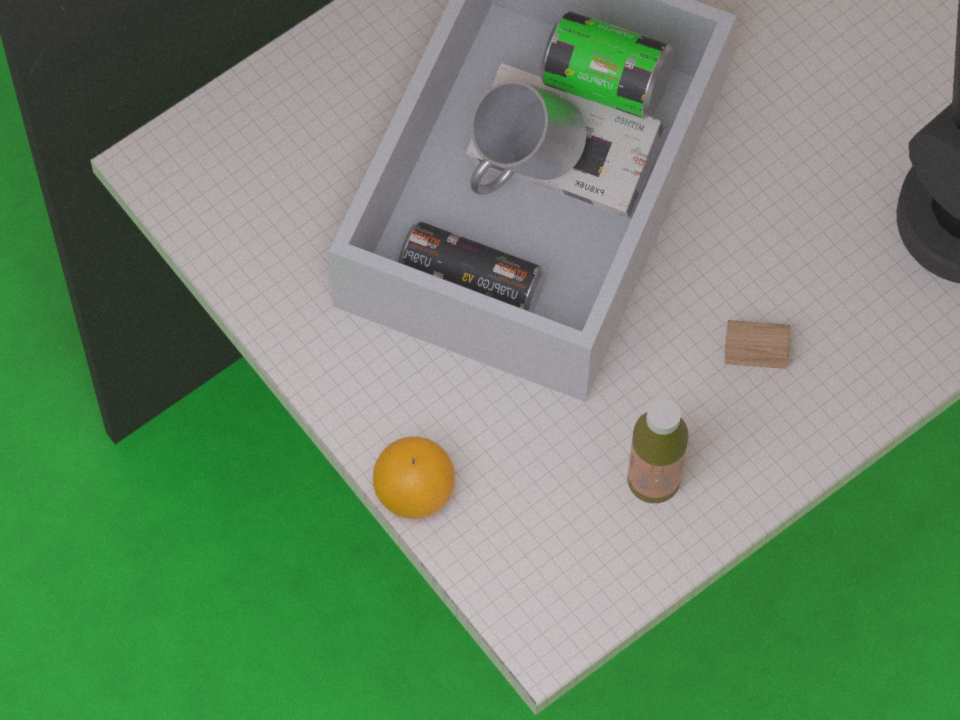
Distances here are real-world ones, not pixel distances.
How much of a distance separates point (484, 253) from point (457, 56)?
222mm

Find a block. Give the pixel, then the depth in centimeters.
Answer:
[757,344], 294.1 centimeters

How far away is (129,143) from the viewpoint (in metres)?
3.054

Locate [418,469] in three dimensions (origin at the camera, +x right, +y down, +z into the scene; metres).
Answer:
(-0.056, 0.100, 2.839)

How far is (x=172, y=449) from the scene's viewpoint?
390.1 centimetres

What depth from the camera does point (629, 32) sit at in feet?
9.638

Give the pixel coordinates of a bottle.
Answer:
(657, 452)

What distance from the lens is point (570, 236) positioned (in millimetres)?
3012

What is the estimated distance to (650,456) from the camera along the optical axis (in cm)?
280.4

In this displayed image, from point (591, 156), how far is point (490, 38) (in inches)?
8.12

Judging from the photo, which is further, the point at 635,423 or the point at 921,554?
the point at 921,554

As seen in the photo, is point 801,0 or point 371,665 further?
point 371,665

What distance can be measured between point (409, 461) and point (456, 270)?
0.208 metres

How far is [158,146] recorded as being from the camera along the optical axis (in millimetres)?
3053

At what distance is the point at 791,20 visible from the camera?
311.6cm

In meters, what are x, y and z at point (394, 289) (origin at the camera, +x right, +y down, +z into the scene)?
(-0.079, -0.065, 2.890)

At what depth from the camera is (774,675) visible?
3.785 metres

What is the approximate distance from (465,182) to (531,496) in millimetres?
333
